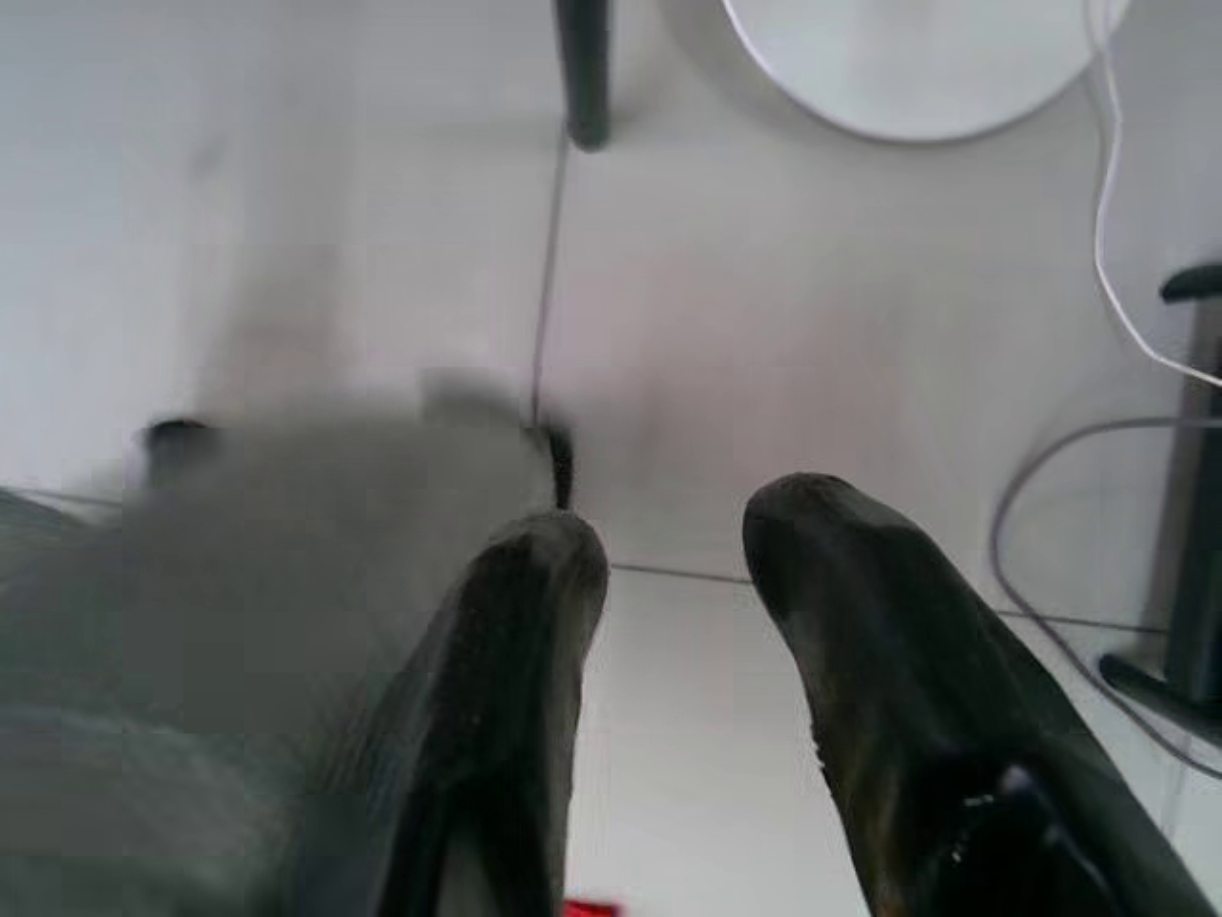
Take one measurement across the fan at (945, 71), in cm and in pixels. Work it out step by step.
Real size: about 24.6 cm
Opposite edges: (760, 71), (1081, 71)
Apparent size = 1081 - 760 = 321 px
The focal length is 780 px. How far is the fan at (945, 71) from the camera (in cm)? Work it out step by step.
Distance = focal length * real size / apparent size = 780 * 24.6 / 321 = 59.8 cm
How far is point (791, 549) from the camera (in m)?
0.086
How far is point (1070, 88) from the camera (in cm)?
59.2
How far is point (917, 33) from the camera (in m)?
0.580
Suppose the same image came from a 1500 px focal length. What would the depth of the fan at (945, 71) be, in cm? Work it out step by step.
Distance = focal length * real size / apparent size = 1500 * 24.6 / 321 = 115.0 cm
